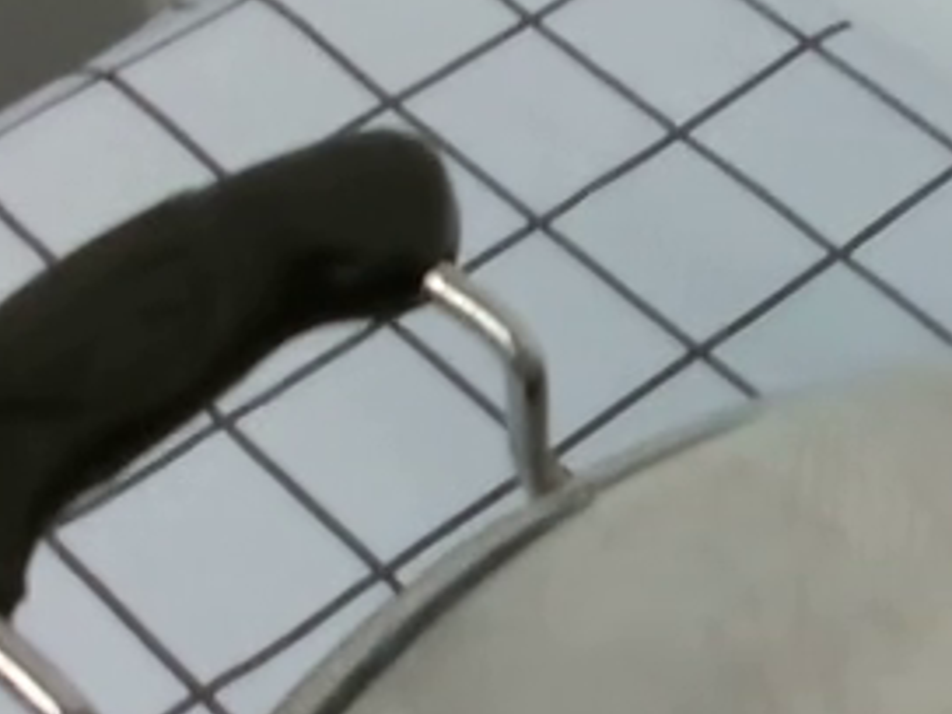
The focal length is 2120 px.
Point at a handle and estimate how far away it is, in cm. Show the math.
Pixel: (159, 313)
Opposite edges: (29, 283), (150, 442)
Size in pixels = √((150 - 29)² + (442 - 283)²) = 200 px
Real size ≈ 2.1 cm
Distance = focal length × real size / size in pixels = 2120 × 2.1 / 200 = 22.3 cm
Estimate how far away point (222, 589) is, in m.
0.414
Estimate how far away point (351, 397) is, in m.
0.447
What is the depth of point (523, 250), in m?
0.487
